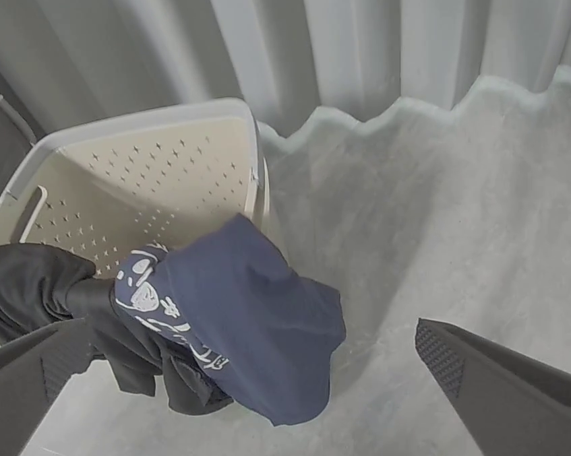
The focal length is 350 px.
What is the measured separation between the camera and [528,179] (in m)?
0.669

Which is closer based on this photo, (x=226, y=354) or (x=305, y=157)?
(x=226, y=354)

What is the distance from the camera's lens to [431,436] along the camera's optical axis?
48.7cm

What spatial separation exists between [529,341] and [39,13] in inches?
45.23

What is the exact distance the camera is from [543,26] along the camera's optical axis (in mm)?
603

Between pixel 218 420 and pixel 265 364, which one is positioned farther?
pixel 218 420

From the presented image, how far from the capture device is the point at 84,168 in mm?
525

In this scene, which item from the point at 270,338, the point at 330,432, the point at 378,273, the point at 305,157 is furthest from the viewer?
the point at 305,157

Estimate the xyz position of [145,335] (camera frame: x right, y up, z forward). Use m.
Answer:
(-0.146, -0.120, 0.362)

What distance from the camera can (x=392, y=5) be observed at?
1.976ft

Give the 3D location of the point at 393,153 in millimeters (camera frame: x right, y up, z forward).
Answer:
(250, 164, 783)

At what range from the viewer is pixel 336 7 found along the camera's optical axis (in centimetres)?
58.8

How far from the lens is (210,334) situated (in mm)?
304

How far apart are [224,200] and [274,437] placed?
0.393 m

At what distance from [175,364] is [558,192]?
762 millimetres

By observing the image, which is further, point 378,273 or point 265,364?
point 378,273

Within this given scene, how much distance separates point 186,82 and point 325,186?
385 millimetres

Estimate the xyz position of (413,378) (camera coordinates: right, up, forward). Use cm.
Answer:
(20.0, -24.0, 53.6)

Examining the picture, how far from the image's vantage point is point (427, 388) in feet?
1.717

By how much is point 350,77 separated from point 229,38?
28.1cm

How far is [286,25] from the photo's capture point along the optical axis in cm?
61.6

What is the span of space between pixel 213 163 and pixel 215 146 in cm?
3.8

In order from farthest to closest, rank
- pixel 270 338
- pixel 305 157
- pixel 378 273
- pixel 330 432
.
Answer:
pixel 305 157 > pixel 378 273 > pixel 330 432 > pixel 270 338
